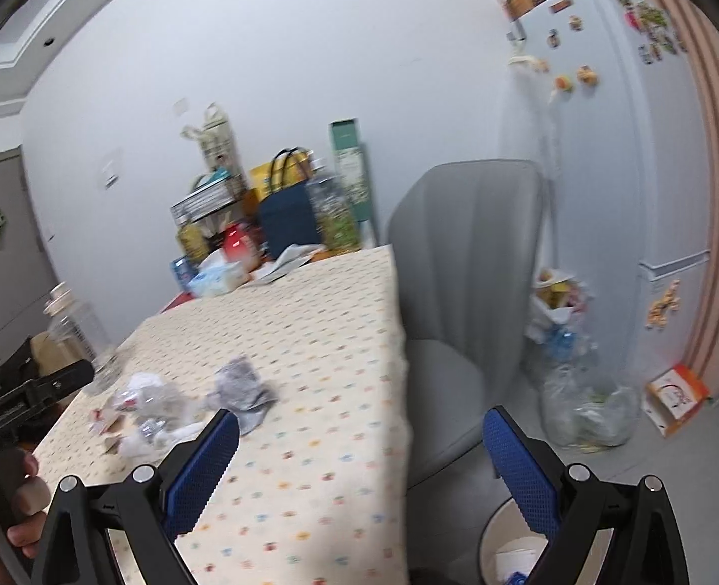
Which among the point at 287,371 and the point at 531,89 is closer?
the point at 287,371

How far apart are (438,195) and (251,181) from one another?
2.277ft

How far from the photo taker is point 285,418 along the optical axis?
27.7cm

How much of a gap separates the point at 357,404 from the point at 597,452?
0.99m

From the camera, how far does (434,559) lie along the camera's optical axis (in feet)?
1.96

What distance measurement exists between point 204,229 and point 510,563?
1.30m

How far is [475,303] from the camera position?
66.0cm

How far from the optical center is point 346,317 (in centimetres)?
43.2

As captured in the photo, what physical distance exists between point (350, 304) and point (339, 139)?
701mm

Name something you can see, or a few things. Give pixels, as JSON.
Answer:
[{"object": "bin", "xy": [490, 545]}]

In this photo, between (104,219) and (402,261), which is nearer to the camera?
(402,261)

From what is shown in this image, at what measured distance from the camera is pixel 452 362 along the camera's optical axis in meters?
0.72

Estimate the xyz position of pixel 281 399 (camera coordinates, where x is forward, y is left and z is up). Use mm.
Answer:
(305, 83, -112)

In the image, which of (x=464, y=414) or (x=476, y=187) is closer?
(x=464, y=414)

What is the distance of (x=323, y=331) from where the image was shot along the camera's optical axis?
0.41m

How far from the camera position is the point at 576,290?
37.45 inches

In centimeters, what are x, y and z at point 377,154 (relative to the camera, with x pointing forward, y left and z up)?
(100.9, -6.1, 48.5)

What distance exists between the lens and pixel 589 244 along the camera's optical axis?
84.6 cm
